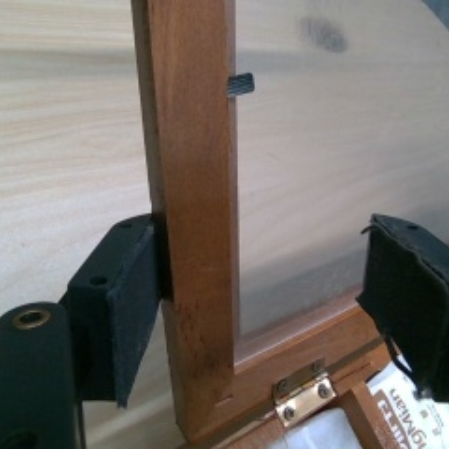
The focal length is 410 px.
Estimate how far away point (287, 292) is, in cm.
12.4
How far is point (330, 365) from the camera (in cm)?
14.8
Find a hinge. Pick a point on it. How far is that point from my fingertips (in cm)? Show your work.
Where the fingertips would meet: at (264, 251), depth ~ 11.4 cm
Hinge: at (300, 395), depth ~ 13.8 cm
Forward = object depth - fingertip depth = 13.8 - 11.4 = 2.4 cm
Right of the fingertips ~ 1.4 cm
Down from the fingertips ~ 5.1 cm
Total distance = sqrt(forward**2 + right**2 + down**2) = sqrt(2.4**2 + 1.4**2 + 5.1**2) = 5.8 cm
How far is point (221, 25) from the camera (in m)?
0.079
